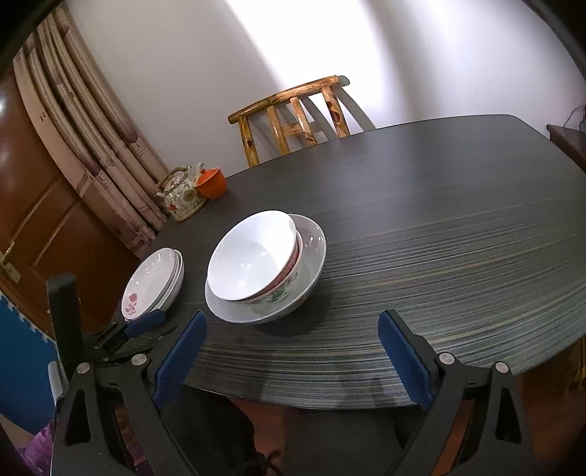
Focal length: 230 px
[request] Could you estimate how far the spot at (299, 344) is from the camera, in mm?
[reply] 219 millimetres from the camera.
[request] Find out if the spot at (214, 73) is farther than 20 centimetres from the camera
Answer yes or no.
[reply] Yes
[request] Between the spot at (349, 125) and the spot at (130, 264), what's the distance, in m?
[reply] 1.152 metres
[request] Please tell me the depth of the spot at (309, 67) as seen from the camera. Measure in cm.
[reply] It's 53.0 centimetres away.
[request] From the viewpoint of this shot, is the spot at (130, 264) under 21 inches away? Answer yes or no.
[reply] No
